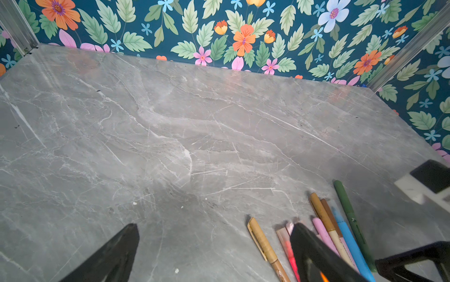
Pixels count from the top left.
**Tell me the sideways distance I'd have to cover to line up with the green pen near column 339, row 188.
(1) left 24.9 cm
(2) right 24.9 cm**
2

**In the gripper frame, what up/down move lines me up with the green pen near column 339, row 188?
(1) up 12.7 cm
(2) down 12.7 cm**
2

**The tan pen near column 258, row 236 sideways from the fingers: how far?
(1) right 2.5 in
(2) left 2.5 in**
1

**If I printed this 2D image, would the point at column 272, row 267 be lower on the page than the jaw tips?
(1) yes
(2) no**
1

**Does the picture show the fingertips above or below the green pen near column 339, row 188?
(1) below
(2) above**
1

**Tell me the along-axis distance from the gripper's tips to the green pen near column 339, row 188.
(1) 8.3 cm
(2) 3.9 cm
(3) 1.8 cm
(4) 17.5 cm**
4

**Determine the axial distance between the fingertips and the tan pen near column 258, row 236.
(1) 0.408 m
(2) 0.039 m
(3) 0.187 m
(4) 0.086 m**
4

